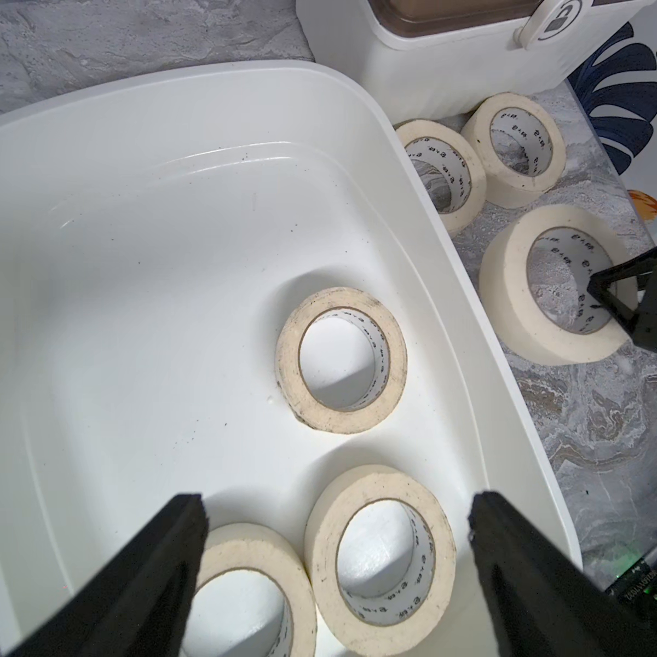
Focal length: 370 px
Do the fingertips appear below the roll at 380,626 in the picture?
No

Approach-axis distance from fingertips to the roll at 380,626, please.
7.9 cm

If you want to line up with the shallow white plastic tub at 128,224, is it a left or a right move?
Left

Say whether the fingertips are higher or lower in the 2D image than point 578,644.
Higher

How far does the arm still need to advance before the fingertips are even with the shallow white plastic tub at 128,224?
25.4 cm

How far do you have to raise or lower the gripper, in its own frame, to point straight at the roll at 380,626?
Down: 22.6 cm

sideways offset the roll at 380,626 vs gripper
Right: 3.1 cm

